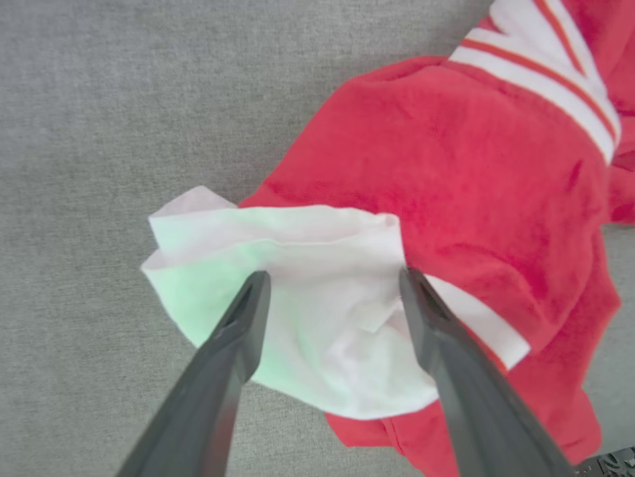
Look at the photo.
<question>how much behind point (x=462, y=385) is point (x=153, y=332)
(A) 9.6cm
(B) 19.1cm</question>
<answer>(A) 9.6cm</answer>
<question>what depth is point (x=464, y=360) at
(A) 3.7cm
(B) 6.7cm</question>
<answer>(B) 6.7cm</answer>
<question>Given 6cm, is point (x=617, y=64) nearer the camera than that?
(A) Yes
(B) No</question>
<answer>(B) No</answer>
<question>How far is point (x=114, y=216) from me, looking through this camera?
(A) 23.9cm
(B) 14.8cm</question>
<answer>(B) 14.8cm</answer>
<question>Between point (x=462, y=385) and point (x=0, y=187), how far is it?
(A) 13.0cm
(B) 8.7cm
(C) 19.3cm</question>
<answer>(C) 19.3cm</answer>
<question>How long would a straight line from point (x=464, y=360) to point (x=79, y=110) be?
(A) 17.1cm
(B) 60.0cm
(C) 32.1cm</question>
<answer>(A) 17.1cm</answer>
